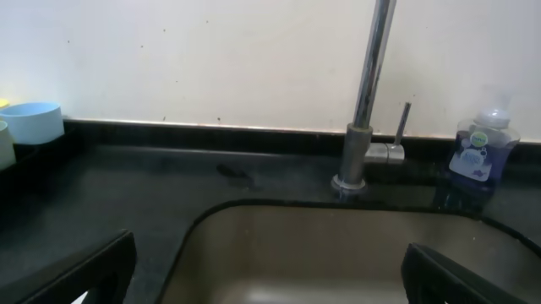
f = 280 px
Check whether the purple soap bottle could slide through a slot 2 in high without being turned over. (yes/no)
no
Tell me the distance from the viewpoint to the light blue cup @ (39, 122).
approximately 17.0 in
